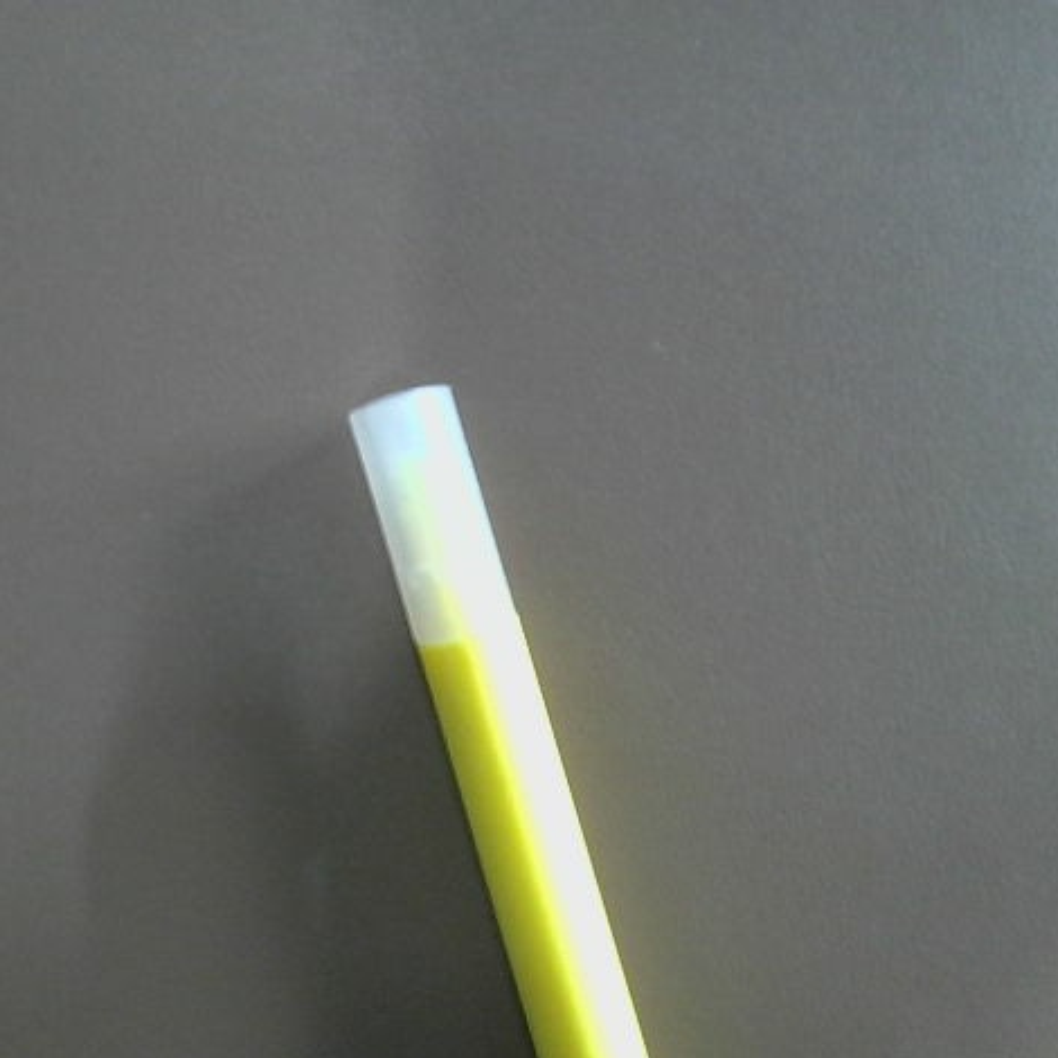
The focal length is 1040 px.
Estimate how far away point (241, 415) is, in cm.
15.8
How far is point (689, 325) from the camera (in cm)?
15.9
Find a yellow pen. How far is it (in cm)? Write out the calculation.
Pixel: (424, 485)
Opposite edges: (451, 757), (550, 728)
Span in pixels = √((550 - 451)² + (757 - 728)²) = 103 px
Actual span ≈ 1.5 cm
Depth = focal length × actual span / span in pixels = 1040 × 1.5 / 103 = 15.1 cm
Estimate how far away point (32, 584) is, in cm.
15.8
